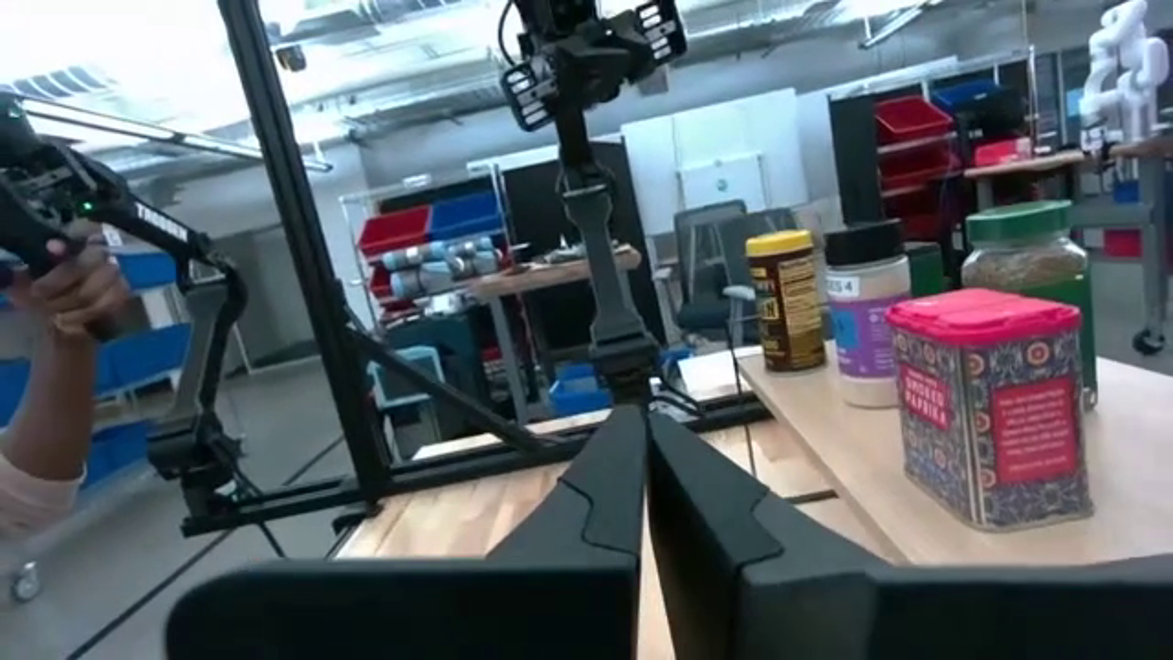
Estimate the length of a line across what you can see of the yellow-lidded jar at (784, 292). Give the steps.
Actual size: about 10.5 cm
Endpoints: (778, 233), (794, 370)
Size in the image = sqrt((794 - 778)^2 + (370 - 233)^2) = 138 px
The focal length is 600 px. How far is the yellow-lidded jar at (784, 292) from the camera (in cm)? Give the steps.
Depth = focal length * actual size / size in the image = 600 * 10.5 / 138 = 45.7 cm
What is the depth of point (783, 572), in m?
0.055
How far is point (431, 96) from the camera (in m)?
5.004
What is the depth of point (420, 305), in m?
2.816
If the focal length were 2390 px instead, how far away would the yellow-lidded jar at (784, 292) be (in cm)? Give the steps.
Depth = focal length * actual size / size in the image = 2390 * 10.5 / 138 = 181.8 cm
